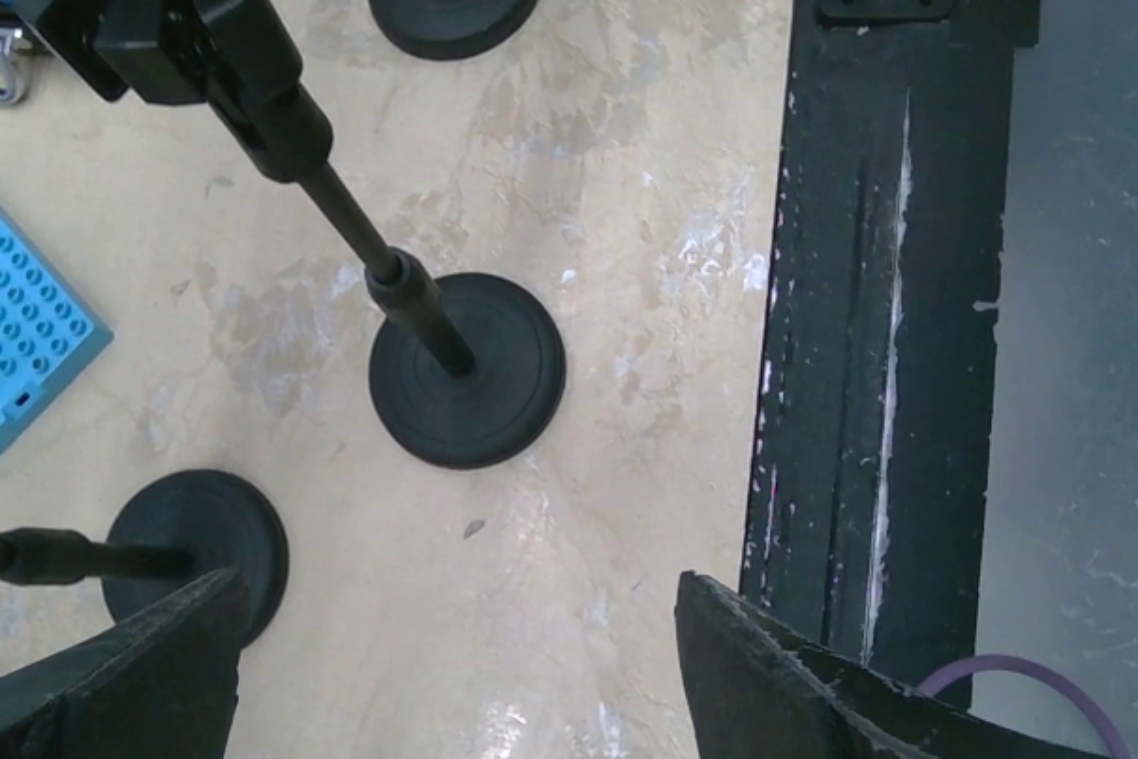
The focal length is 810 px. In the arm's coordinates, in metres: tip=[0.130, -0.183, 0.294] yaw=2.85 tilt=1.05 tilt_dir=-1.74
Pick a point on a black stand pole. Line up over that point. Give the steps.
Black stand pole: at (466, 354)
Where the gripper would land: (593, 606)
Gap right in the picture ≈ -0.061 m
Gap up in the picture ≈ 0.129 m
Picture right, in the arm's axes = (cos(yaw), sin(yaw)) = (cos(2.85), sin(2.85)) = (-0.958, 0.287)
Picture up, in the arm's axes = (-sin(yaw), cos(yaw)) = (-0.287, -0.958)
Move = gap right × picture right + gap up × picture up = -0.061 × (-0.958, 0.287) + 0.129 × (-0.287, -0.958) = (0.021, -0.141) m
Target = tip + move = (0.130, -0.183) + (0.021, -0.141) = (0.151, -0.324) m
Length of the move = √(0.021² + (-0.141)²) = 0.143 m
Lined up before moving (within 0.02 m)? 0.143 ≥ 0.02, so no
